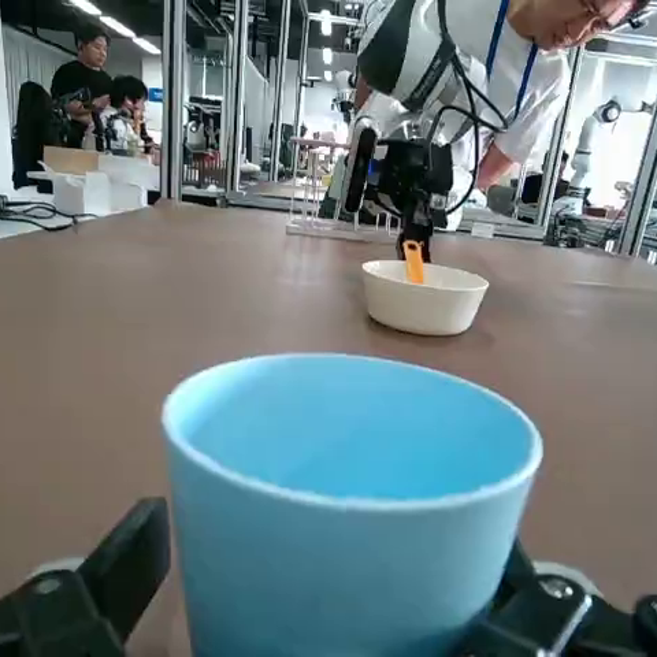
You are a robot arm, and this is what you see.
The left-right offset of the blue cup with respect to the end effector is 9 mm to the right.
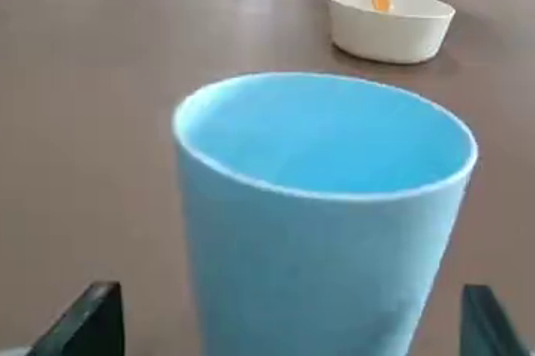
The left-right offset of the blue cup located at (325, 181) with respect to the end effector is 8 mm to the right.
